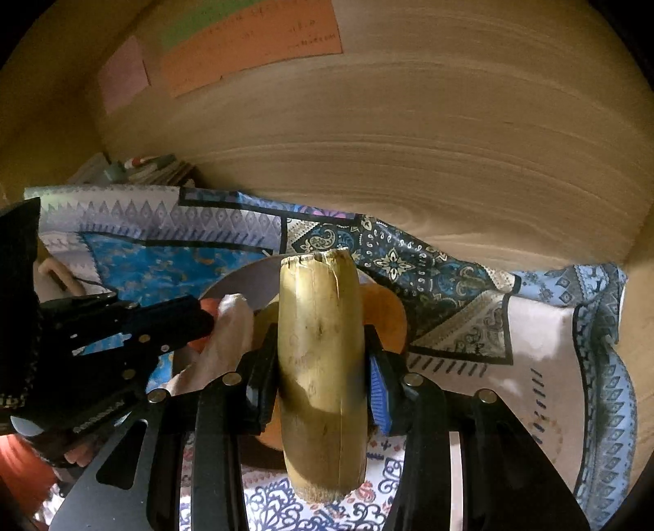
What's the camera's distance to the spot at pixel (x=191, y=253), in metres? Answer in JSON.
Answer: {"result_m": 0.261}
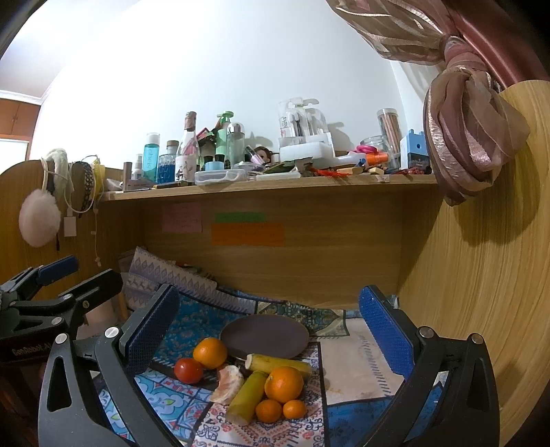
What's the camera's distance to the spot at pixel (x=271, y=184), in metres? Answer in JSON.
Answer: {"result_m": 0.323}
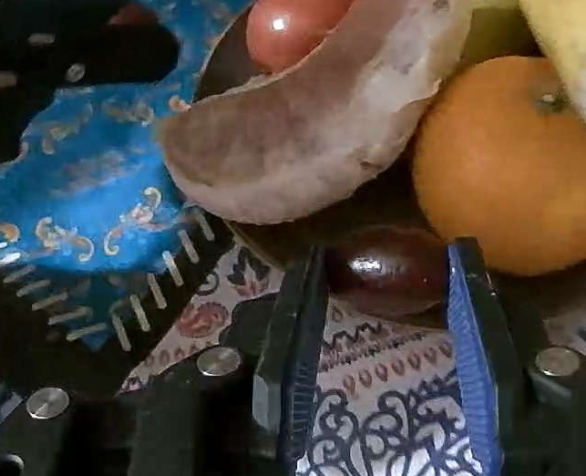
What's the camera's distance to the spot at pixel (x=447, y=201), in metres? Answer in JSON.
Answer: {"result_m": 0.148}
